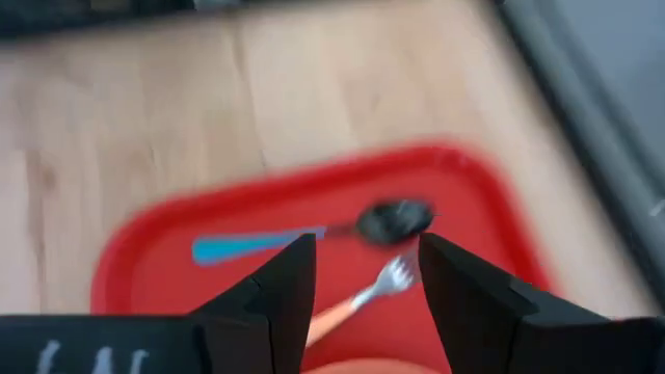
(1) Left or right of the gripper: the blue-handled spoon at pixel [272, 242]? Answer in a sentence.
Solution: That's left.
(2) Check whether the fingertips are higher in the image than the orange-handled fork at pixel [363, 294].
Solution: Yes.
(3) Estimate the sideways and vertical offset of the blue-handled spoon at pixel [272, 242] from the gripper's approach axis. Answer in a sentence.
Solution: Move the gripper 0.064 metres left and 0.089 metres down.
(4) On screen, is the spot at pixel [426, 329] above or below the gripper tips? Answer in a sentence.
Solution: The spot at pixel [426, 329] appears below the gripper tips in the picture.
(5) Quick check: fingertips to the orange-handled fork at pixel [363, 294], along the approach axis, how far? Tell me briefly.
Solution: Around 0.136 metres forward.
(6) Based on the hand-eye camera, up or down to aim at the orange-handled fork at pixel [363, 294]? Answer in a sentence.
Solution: Go down.
